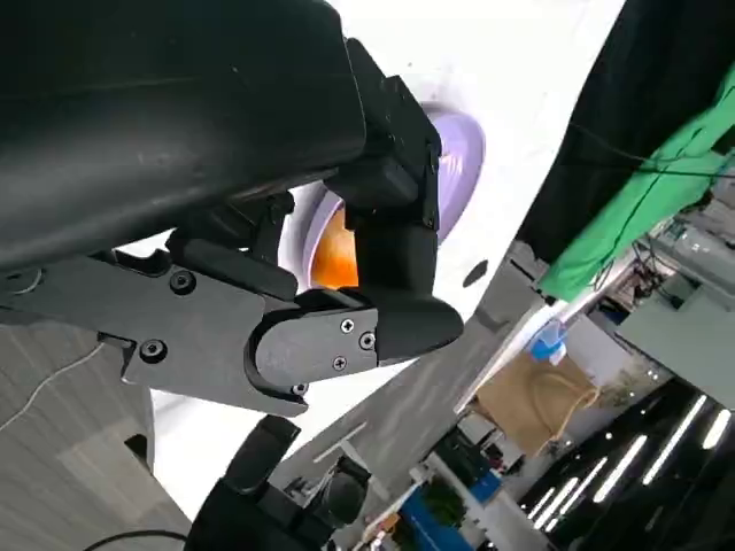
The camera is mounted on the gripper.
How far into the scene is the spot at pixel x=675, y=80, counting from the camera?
It's 605 mm away.
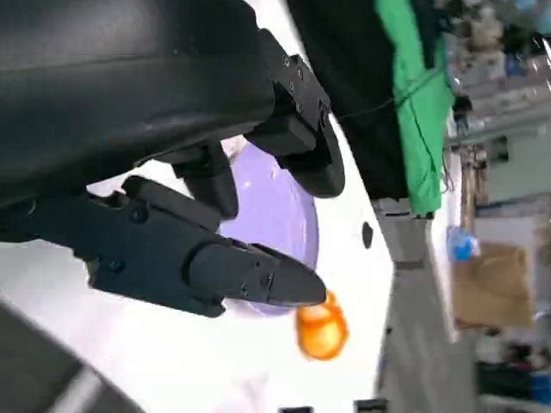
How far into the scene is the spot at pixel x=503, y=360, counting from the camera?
It's 4767 mm away.
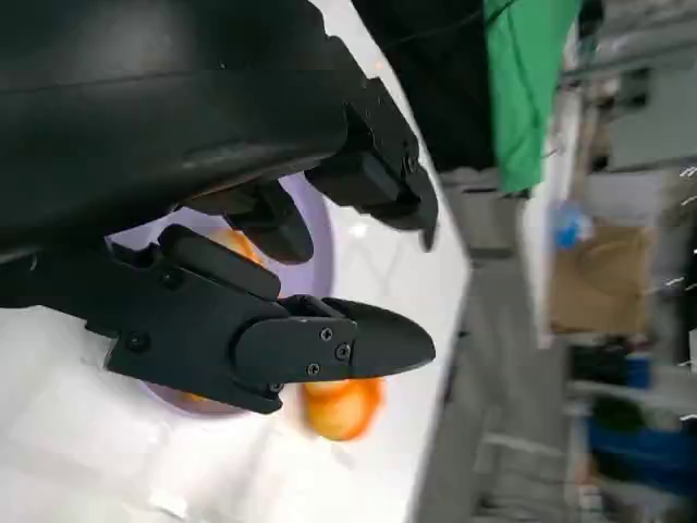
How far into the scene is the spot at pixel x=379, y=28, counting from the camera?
It's 626 mm away.
